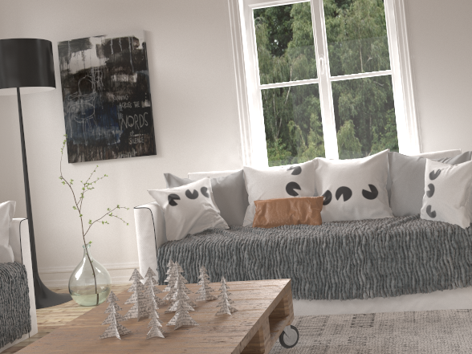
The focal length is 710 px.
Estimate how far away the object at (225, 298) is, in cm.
268.6
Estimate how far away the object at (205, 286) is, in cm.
294.7
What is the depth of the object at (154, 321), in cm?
245.3
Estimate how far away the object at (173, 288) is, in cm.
281.3
